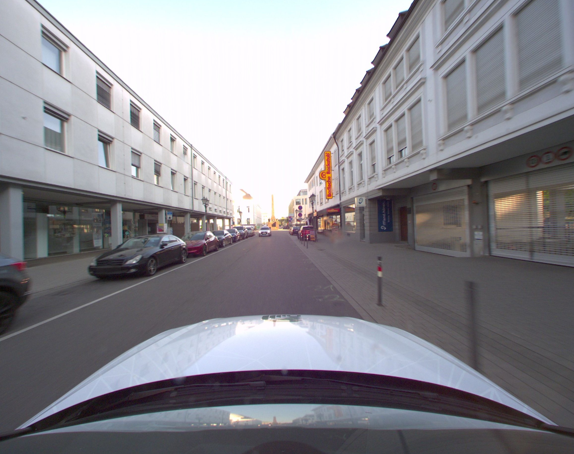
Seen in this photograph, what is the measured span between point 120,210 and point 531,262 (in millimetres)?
21099

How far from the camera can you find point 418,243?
15766 millimetres

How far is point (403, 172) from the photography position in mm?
13089

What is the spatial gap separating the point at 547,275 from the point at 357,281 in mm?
4807

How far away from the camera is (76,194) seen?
12.6 m

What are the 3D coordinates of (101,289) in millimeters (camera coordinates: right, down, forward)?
(-5084, 1684, 6373)

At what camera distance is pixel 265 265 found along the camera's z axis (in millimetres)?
9465

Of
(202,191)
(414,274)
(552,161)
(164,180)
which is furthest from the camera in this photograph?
(202,191)

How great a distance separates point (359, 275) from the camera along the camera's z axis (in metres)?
7.38

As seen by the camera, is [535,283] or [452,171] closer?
[535,283]

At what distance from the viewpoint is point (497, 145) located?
7.59 meters

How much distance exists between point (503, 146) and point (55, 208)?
25882mm

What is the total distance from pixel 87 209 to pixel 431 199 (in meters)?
24.9

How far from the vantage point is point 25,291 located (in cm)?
387

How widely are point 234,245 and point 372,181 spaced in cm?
1234

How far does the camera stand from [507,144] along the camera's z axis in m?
7.41

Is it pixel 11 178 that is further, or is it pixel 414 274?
pixel 11 178

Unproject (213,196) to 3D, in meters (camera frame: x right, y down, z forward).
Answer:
(-11.93, -4.79, 37.85)

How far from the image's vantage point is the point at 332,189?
95.3 feet

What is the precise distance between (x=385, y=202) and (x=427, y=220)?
3255 millimetres

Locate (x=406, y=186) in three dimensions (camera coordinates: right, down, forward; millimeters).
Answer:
(7613, -2523, 15653)

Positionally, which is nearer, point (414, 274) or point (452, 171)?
point (414, 274)

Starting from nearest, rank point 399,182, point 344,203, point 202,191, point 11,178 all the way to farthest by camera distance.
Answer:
point 11,178 → point 399,182 → point 344,203 → point 202,191
